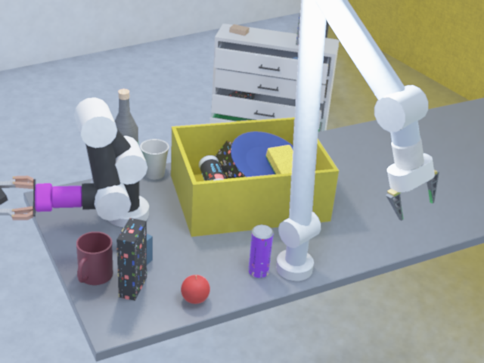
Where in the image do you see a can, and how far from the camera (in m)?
(260, 251), 1.871 m

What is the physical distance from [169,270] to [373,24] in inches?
146.28

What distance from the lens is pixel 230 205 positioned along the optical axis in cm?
201.9

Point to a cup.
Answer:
(155,157)

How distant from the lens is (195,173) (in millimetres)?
2289

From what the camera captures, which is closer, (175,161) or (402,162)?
(402,162)

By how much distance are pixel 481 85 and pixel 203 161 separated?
2.936 m

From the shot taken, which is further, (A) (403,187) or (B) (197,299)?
(B) (197,299)

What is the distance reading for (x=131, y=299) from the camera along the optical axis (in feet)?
5.993

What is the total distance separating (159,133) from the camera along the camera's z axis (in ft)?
13.522

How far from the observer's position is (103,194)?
6.319 feet

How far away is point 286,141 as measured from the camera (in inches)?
87.57

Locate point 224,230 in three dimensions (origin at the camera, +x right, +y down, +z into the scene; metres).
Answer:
(-0.046, 0.132, 2.062)

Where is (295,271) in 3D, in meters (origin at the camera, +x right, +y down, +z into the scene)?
(0.133, 0.225, 1.905)

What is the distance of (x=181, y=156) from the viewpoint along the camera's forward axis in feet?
6.827

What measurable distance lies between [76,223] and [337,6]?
95.7 cm

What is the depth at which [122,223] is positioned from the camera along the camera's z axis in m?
2.048

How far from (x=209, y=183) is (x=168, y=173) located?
359 mm

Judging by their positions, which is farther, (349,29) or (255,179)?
(255,179)
